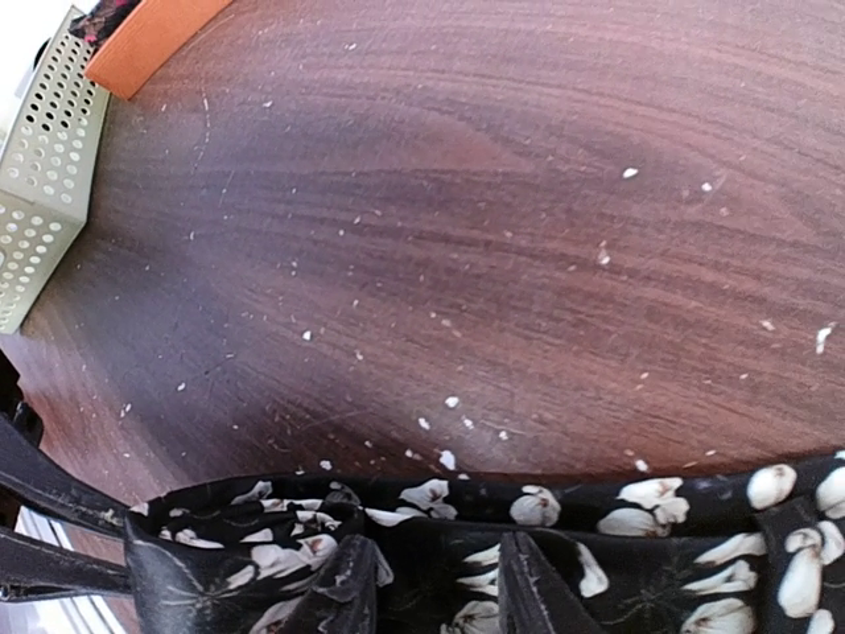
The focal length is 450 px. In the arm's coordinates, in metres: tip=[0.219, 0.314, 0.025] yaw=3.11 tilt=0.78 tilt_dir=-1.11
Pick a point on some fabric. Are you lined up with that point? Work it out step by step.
Fabric: pixel (720, 554)
Where the gripper would land if lowered vertically: (449, 547)
Error right in the image ≈ 0.064 m
Error up in the image ≈ -0.002 m
Image right, in the arm's axes = (cos(yaw), sin(yaw)) = (cos(3.11), sin(3.11)) = (-1.000, 0.032)
Image up, in the arm's axes = (-sin(yaw), cos(yaw)) = (-0.032, -1.000)
Move = error right · image right + error up · image up = 0.064 · (-1.000, 0.032) + (-0.002) · (-0.032, -1.000) = (-0.064, 0.004) m
New position = tip + move = (0.219, 0.314) + (-0.064, 0.004) = (0.155, 0.318) m
Distance to move = √((-0.064)² + 0.004²) = 0.064 m
Lined up (within 0.02 m)? 0.064 ≥ 0.02, so no
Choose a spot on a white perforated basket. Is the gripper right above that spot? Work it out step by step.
White perforated basket: pixel (48, 172)
Where the gripper would land if lowered vertically: (449, 547)
Error right in the image ≈ -0.280 m
Error up in the image ≈ 0.188 m
Image right, in the arm's axes = (cos(yaw), sin(yaw)) = (cos(3.11), sin(3.11)) = (-1.000, 0.032)
Image up, in the arm's axes = (-sin(yaw), cos(yaw)) = (-0.032, -1.000)
Move = error right · image right + error up · image up = -0.280 · (-1.000, 0.032) + 0.188 · (-0.032, -1.000) = (0.274, -0.197) m
New position = tip + move = (0.219, 0.314) + (0.274, -0.197) = (0.493, 0.117) m
Distance to move = √(0.274² + (-0.197)²) = 0.337 m
Lined up (within 0.02 m)? 0.337 ≥ 0.02, so no
